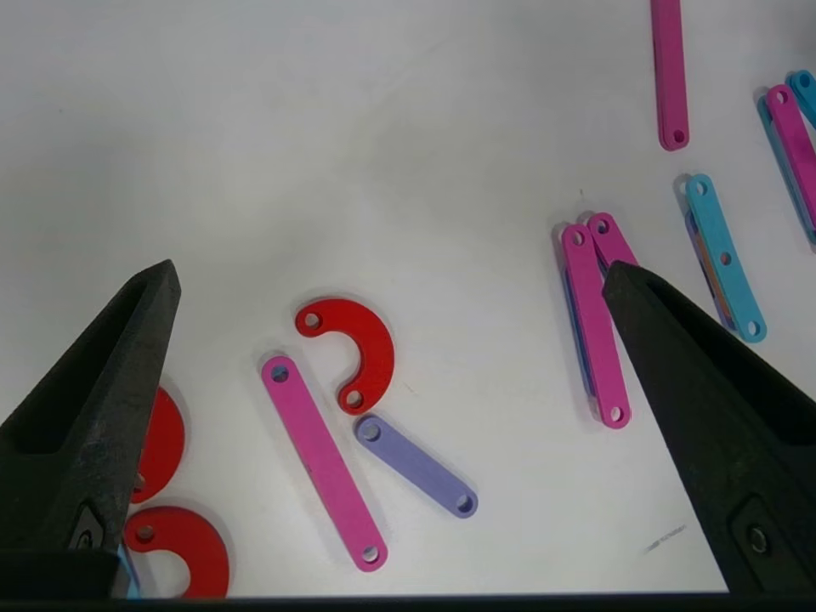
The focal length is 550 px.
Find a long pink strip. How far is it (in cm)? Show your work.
Position in the image: (580, 249)
Edge pixels: (573, 225), (617, 427)
Size in the image = √((617 − 573)² + (427 − 225)²) = 207 px
True size ≈ 13.0 cm
Distance from the camera = focal length × true size ÷ size in the image = 550 × 13.0 ÷ 207 = 34.5 cm
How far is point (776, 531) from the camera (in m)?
0.075
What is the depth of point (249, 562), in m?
0.300
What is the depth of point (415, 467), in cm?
31.8
